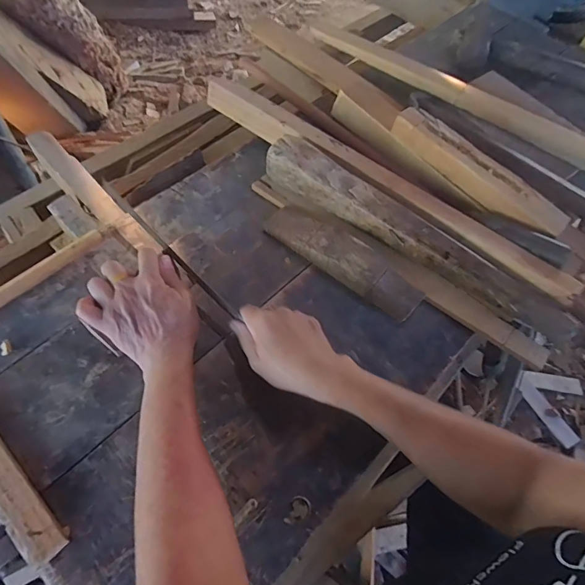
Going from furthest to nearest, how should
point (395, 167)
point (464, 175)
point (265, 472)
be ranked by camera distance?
point (395, 167)
point (464, 175)
point (265, 472)

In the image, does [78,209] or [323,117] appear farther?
[323,117]

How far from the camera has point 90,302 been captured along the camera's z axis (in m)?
0.42

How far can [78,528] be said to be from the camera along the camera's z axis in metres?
0.36

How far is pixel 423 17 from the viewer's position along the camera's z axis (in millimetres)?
937

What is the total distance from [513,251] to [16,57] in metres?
1.51

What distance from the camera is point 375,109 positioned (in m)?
0.62

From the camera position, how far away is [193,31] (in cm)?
237.7

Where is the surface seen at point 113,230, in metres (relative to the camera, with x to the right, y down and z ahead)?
(-0.225, -0.078, 0.516)

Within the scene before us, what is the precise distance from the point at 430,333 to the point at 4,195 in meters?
1.39

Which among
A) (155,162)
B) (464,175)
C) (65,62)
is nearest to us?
(464,175)

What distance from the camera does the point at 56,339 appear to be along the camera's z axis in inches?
17.44

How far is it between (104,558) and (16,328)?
0.25m

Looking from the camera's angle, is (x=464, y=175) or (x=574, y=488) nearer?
(x=574, y=488)

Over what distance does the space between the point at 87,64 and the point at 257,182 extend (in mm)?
1446

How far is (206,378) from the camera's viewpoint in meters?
0.44

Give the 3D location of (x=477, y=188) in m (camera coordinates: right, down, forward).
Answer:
(0.243, -0.137, 0.540)

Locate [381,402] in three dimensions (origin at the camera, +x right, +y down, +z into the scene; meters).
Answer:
(0.080, 0.099, 0.370)

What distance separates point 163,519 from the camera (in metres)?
0.30

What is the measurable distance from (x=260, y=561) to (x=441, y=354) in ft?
0.93

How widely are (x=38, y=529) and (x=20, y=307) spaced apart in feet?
0.76

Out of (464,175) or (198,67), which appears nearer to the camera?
(464,175)

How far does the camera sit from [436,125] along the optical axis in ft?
1.85
